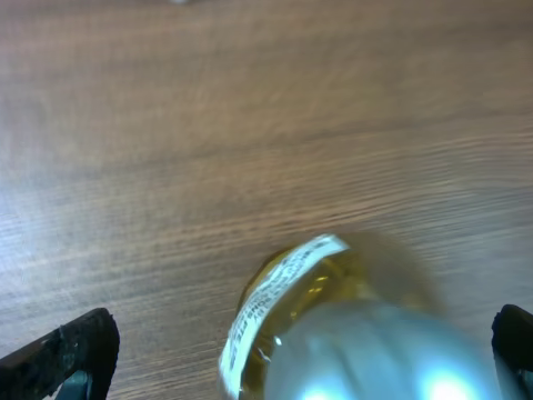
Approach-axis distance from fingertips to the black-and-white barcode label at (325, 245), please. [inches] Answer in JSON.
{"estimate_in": 4.1}
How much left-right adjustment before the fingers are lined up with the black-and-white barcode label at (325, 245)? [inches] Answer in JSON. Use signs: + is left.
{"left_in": -0.5}
